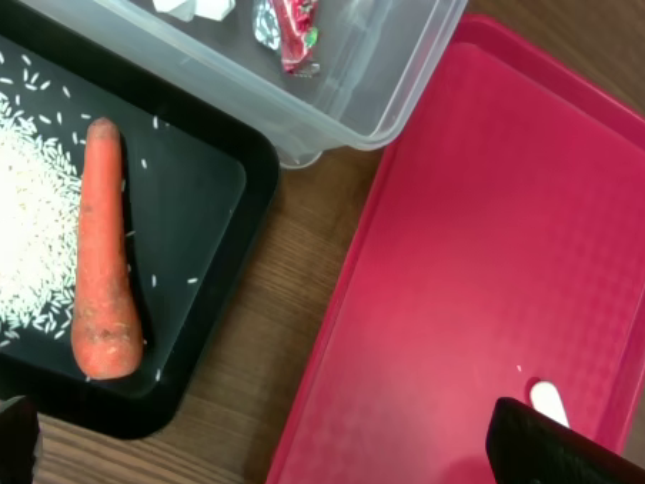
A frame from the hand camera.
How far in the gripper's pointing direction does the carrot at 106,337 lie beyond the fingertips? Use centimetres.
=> 13 cm ahead.
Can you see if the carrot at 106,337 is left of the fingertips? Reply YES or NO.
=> YES
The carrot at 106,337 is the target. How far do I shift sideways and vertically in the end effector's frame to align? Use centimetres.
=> Move 9 cm to the left and 7 cm down.
